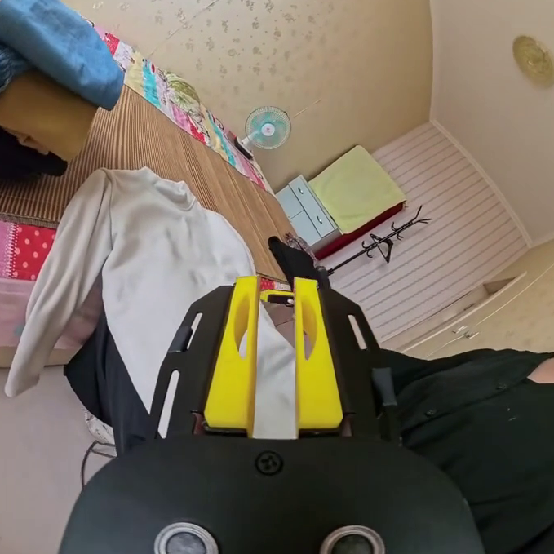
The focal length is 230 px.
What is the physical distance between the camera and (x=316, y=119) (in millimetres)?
2168

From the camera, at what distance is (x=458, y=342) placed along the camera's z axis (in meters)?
1.211

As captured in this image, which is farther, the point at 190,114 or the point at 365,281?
the point at 365,281

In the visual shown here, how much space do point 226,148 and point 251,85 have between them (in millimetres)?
737

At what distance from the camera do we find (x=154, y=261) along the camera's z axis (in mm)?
384

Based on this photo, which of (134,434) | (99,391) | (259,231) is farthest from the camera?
(259,231)

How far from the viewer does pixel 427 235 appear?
2549 mm

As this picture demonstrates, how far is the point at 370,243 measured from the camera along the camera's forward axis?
9.086 ft

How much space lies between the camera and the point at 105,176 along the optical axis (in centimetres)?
37.2

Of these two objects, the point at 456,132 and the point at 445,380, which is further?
the point at 456,132

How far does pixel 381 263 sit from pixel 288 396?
2716 mm

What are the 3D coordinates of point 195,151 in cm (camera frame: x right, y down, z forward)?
(-39.7, -61.1, 98.9)

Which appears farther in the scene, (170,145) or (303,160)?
(303,160)

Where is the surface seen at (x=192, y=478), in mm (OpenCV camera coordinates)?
(-20, 48, 40)

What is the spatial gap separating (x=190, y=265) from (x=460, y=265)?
3.136 metres

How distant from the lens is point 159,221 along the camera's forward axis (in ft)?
1.507

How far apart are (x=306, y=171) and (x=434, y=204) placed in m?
1.770

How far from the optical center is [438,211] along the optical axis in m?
2.504

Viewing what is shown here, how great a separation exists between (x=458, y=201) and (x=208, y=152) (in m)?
3.082

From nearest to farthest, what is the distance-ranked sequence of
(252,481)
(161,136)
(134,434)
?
1. (252,481)
2. (134,434)
3. (161,136)

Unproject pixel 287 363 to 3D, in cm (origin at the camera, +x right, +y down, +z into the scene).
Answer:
(2.2, 18.5, 47.4)

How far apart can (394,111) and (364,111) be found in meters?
0.520

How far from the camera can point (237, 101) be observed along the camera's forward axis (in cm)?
168.7
